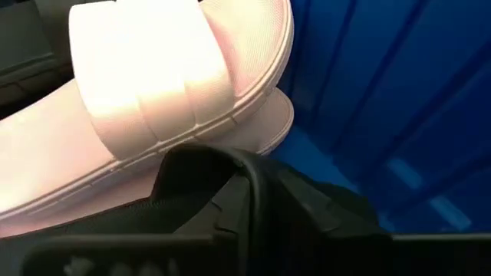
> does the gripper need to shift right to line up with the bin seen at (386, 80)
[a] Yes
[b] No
a
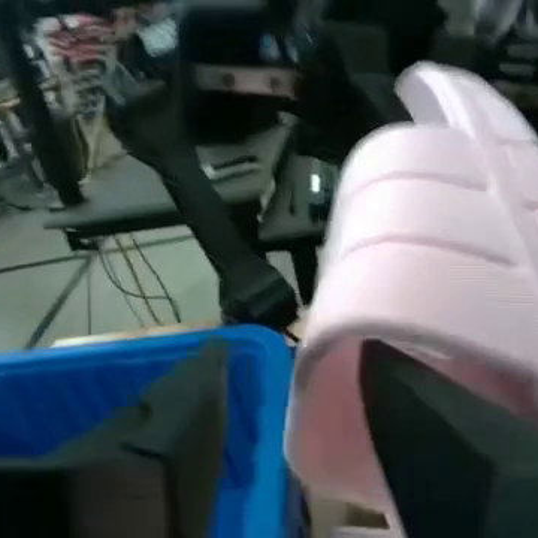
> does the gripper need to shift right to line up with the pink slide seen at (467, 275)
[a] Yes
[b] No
a
